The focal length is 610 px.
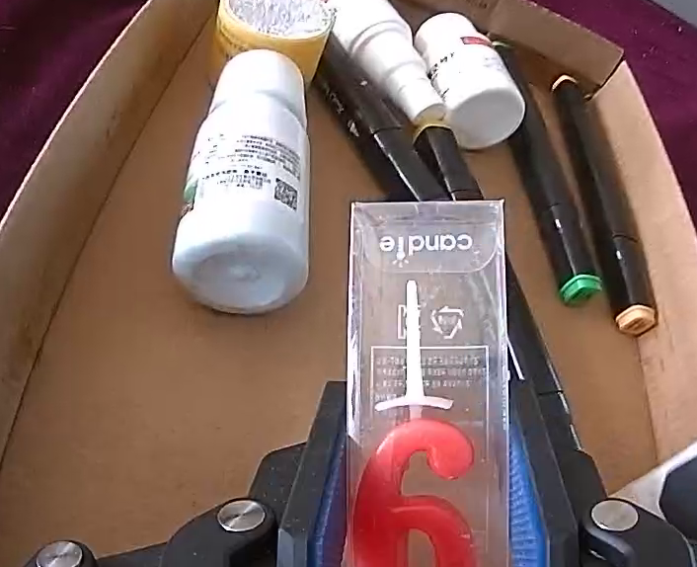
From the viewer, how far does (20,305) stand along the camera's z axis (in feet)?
0.394

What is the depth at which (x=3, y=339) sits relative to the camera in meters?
0.114

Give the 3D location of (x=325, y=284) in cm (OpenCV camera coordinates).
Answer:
(-0.6, 0.0, 16.9)

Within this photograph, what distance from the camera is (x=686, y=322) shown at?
18.5 cm

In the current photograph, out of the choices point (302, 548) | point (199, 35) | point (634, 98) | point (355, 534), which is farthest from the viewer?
point (634, 98)

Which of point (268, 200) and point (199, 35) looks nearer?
point (268, 200)

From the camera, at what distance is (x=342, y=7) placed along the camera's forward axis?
0.216 meters

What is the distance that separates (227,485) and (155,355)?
36mm

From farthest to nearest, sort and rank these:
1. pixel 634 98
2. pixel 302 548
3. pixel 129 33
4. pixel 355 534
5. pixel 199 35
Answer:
pixel 634 98
pixel 199 35
pixel 129 33
pixel 355 534
pixel 302 548

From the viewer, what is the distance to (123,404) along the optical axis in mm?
133

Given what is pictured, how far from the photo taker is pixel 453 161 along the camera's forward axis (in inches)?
7.69

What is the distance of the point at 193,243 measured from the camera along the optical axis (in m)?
0.130

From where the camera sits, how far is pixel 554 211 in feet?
0.681

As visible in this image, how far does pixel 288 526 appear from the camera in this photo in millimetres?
77

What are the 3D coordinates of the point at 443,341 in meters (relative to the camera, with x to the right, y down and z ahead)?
(0.017, 0.010, 0.105)

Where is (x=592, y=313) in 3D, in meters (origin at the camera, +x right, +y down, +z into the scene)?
(0.085, 0.011, 0.200)

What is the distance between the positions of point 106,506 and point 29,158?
0.101 m

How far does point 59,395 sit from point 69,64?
0.117m

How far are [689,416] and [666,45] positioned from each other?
361mm

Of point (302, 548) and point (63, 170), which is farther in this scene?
point (63, 170)

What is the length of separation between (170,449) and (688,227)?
0.617 ft

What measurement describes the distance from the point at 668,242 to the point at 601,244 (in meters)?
0.026

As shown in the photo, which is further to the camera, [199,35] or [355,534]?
[199,35]
